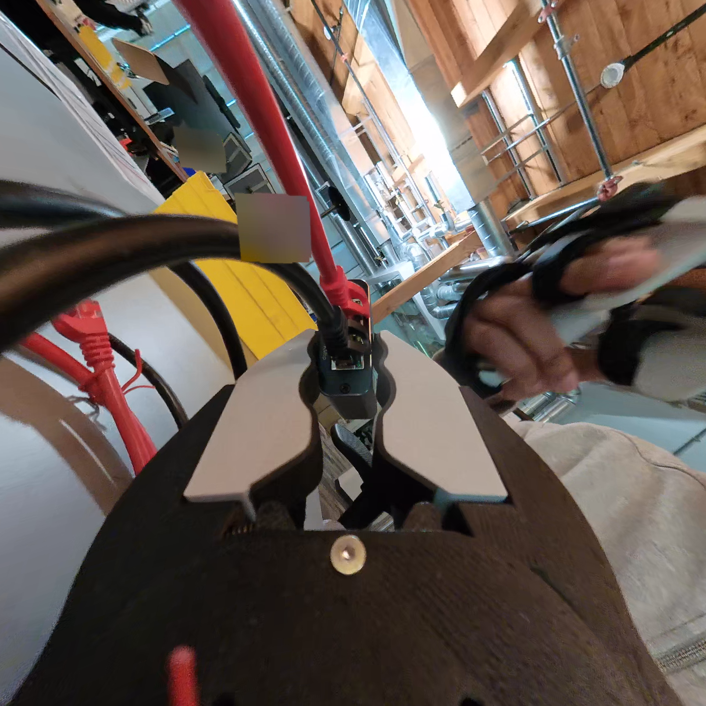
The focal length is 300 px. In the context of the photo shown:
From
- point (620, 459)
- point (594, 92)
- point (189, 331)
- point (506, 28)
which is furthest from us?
point (594, 92)

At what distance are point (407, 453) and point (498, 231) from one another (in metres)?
3.213

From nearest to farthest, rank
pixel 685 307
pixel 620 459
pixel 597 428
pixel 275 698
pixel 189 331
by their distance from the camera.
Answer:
pixel 275 698 < pixel 685 307 < pixel 189 331 < pixel 620 459 < pixel 597 428

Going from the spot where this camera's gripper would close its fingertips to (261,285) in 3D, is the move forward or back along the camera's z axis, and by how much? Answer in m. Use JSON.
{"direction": "forward", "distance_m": 0.280}

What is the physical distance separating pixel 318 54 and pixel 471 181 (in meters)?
3.989

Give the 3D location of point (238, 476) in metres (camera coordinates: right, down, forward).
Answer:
(-0.026, 0.028, 0.067)

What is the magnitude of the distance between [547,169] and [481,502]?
3674mm

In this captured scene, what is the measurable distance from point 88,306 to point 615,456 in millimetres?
460

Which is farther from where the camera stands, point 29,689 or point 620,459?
point 620,459

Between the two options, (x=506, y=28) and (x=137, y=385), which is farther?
(x=506, y=28)

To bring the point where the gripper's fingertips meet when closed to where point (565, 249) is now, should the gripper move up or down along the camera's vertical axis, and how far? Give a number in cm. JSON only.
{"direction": "up", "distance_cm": 4.2}

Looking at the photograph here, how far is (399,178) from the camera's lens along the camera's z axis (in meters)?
4.325

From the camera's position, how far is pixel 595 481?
0.308m

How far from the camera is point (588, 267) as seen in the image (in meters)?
0.134

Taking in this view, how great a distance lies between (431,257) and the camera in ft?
14.324

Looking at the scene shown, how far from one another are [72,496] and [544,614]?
0.129 m

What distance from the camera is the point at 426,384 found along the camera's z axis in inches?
3.67

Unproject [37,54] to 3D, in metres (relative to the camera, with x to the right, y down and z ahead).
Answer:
(-0.496, -0.469, 0.465)

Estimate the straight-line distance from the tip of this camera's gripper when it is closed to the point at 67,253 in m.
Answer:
0.114

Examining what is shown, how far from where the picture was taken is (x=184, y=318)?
287mm

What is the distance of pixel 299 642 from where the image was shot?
4.1 cm

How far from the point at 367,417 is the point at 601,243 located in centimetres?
13.7

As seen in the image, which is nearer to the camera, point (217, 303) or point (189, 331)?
point (217, 303)

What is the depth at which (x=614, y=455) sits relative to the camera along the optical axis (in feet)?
1.054

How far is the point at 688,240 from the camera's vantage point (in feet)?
0.383

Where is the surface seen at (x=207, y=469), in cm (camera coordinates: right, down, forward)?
(-3.3, 2.7, 6.8)

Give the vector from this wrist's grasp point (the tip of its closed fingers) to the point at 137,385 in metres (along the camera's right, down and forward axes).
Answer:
(-0.115, 0.027, 0.015)
